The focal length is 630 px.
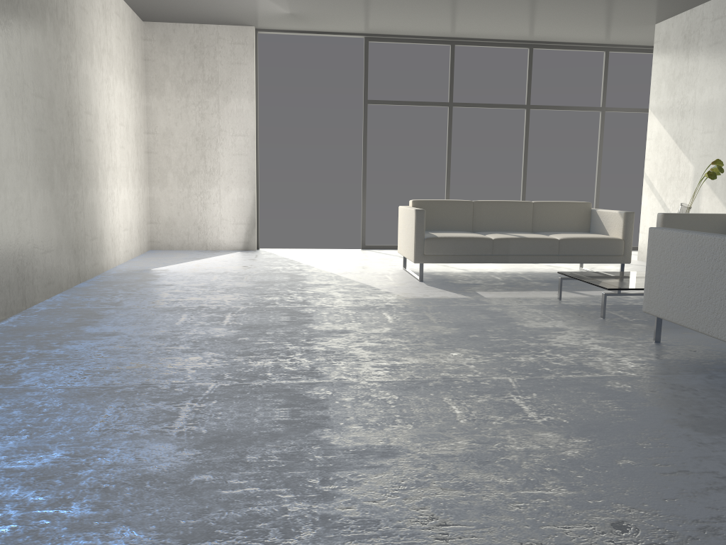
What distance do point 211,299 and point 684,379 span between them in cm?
288

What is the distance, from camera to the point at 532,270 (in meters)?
5.95

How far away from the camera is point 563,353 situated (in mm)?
3003

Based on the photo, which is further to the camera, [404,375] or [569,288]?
[569,288]

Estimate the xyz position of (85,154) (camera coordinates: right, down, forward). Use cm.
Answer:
(-217, -92, 492)

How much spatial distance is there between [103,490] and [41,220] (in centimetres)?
296

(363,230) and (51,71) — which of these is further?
(363,230)

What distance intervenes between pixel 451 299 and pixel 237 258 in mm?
2883

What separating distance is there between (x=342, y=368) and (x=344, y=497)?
112 cm

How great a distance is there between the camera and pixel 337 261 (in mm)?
6420

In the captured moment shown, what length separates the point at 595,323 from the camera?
3.69 metres

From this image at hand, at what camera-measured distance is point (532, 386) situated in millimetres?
2504

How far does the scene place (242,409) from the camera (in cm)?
220

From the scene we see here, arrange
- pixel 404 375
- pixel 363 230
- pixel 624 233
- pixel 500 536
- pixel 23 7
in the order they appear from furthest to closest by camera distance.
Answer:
1. pixel 363 230
2. pixel 624 233
3. pixel 23 7
4. pixel 404 375
5. pixel 500 536

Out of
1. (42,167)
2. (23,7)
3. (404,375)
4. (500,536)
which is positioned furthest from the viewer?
(42,167)

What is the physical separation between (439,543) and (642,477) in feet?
2.27

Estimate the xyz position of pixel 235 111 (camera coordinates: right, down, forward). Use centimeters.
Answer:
(-143, -182, 708)

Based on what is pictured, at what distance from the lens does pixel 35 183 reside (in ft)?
13.0

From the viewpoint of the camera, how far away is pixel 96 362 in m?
2.74

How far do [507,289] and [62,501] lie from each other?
379cm

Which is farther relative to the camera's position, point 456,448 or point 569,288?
point 569,288

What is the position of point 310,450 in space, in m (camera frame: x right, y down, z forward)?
(-0.16, 0.53, 1.87)

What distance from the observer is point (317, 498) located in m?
1.58
